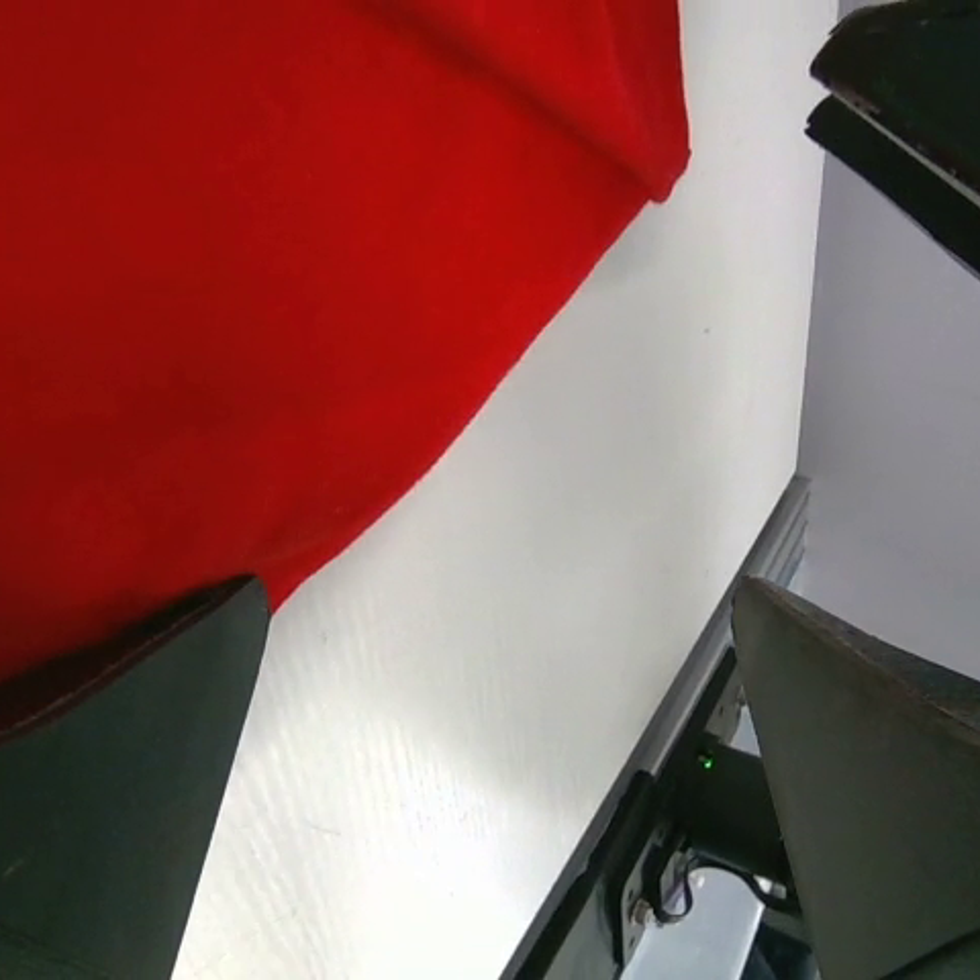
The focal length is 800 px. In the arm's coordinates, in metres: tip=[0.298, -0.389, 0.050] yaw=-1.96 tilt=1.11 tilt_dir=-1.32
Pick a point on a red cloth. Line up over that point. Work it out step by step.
Red cloth: at (194, 264)
Spot straight below the gripper: (344, 556)
Offset right in the picture: about -0.035 m
Offset up in the picture: about 0.060 m
Picture right, in the arm's axes = (cos(yaw), sin(yaw)) = (cos(-1.96), sin(-1.96)) = (-0.379, -0.925)
Picture up, in the arm's axes = (-sin(yaw), cos(yaw)) = (0.925, -0.379)
Move = offset right * picture right + offset up * picture up = -0.035 * (-0.379, -0.925) + 0.060 * (0.925, -0.379) = (0.069, 0.010) m
Goal = tip + move = (0.298, -0.389) + (0.069, 0.010) = (0.367, -0.379) m
Distance to move = sqrt(0.069^2 + 0.010^2) = 0.070 m
Lined up before moving (within 0.02 m)? 0.070 >= 0.02, so no
